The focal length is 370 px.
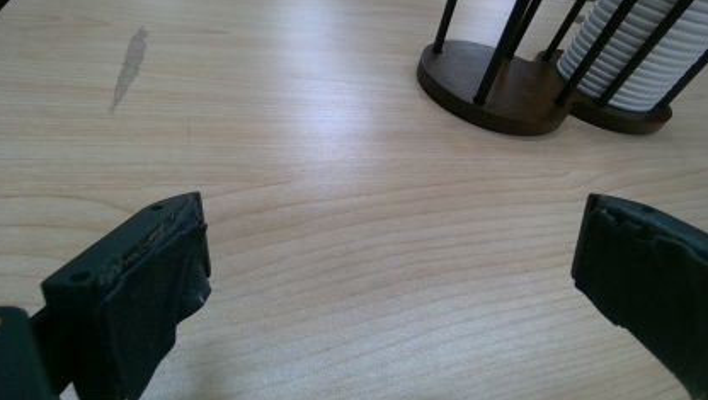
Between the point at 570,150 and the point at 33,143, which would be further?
the point at 570,150

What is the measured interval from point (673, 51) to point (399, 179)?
0.668 ft

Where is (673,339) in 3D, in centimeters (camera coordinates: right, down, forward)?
(5.9, 2.6, 6.8)

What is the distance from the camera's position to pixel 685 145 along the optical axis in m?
0.269

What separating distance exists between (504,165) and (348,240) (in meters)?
0.109

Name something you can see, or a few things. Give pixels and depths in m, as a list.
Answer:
- cup holder (502, 89): 0.246 m

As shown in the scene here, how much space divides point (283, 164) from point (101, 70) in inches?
4.58

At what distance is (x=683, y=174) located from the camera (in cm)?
24.0

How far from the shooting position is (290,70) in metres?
0.232

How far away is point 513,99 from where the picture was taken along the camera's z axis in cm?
23.9

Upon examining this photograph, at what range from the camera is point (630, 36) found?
0.772 feet

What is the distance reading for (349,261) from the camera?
14.3 centimetres

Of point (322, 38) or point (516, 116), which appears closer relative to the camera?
point (516, 116)

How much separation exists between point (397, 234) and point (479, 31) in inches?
11.03

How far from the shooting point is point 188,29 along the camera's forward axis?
242 mm

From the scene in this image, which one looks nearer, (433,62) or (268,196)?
(268,196)

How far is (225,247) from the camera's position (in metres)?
0.136

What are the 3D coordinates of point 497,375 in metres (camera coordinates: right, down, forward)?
(0.048, 0.059, 0.123)
